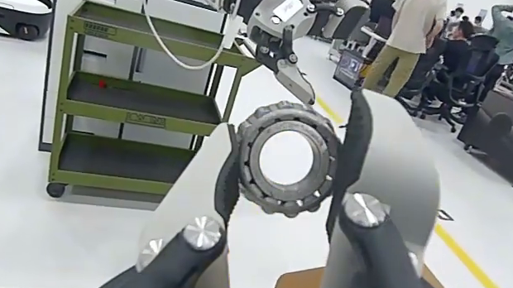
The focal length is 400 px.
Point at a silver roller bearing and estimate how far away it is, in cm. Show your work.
Location: (306, 194)
Edge pixels: (286, 101), (292, 216)
Size in pixels = √((292 - 286)² + (216 - 101)²) = 115 px
True size ≈ 3.5 cm
Distance from the camera = focal length × true size / size in pixels = 400 × 3.5 / 115 = 12.2 cm
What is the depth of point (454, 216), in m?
2.315
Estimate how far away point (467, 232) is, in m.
2.207
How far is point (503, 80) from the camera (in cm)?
343.4
